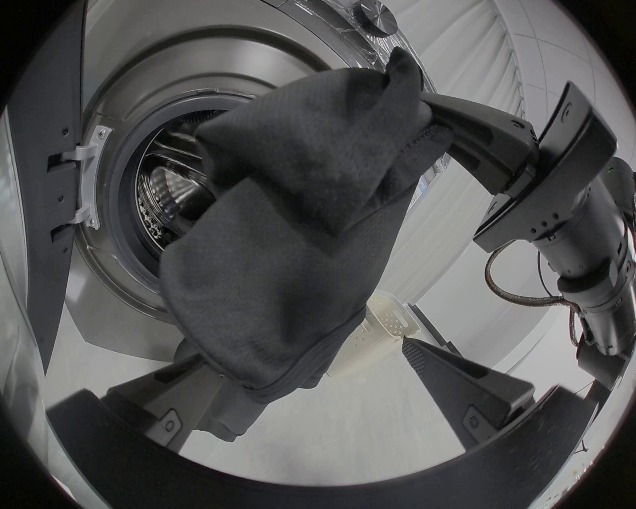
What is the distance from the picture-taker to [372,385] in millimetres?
724

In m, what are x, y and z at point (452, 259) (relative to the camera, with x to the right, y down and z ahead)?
(1.638, 0.075, 1.765)

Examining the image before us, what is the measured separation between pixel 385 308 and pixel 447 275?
1.643m

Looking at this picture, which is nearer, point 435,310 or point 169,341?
point 169,341

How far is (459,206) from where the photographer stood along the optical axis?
1.155 meters

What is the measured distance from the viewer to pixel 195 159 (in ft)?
1.147

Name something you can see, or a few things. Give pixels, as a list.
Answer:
- shiny drum (162, 189)

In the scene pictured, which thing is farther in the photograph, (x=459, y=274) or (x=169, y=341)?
(x=459, y=274)

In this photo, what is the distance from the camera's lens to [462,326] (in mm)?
1641

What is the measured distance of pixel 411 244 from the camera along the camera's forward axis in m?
1.204

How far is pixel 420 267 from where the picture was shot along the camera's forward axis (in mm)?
1507

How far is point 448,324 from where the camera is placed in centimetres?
175.6

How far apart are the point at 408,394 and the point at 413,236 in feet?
3.474

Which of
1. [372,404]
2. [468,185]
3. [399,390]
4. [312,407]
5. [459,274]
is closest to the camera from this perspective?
[312,407]

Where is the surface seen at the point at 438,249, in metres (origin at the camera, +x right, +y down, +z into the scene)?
(1.153, -0.040, 1.439)

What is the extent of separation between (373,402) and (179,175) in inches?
45.08

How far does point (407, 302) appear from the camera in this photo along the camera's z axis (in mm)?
2007

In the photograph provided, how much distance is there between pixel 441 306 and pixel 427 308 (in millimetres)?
194
